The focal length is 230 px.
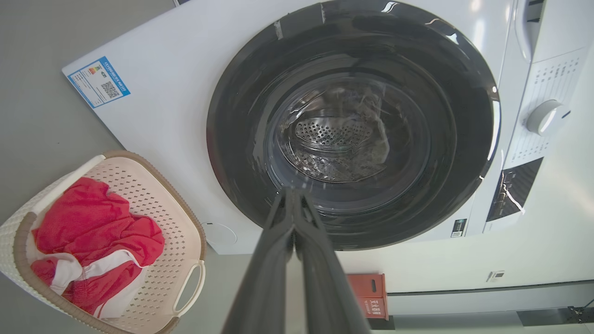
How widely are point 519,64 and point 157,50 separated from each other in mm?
581

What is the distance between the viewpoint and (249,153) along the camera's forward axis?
0.441 metres

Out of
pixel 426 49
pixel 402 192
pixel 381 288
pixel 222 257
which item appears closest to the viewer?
pixel 426 49

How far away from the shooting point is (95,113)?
46.2 cm

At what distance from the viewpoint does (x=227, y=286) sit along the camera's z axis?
2.547 ft

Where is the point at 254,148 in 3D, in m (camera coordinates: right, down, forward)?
(-0.077, -0.055, 0.439)

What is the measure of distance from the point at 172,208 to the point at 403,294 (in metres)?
2.472

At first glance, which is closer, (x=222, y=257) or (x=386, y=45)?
(x=386, y=45)

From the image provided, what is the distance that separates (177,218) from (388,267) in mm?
1987

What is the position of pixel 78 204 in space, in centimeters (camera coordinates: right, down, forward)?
(-38.4, 5.1, 39.1)

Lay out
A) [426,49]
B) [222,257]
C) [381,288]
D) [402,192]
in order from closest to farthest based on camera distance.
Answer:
[426,49] < [402,192] < [222,257] < [381,288]

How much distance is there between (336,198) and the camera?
0.552m

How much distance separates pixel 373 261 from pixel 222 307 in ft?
5.156

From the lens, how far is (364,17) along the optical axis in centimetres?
27.8

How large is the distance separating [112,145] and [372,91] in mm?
545

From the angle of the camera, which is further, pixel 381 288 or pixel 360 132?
pixel 381 288

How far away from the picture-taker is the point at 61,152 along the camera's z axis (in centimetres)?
39.7

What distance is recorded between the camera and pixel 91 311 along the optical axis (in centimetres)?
36.6

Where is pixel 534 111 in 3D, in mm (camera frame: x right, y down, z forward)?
(419, -114, 372)

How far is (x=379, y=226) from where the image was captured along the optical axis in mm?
531

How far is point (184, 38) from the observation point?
34.8 centimetres

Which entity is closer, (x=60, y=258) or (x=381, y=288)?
(x=60, y=258)

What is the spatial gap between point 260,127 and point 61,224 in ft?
1.214
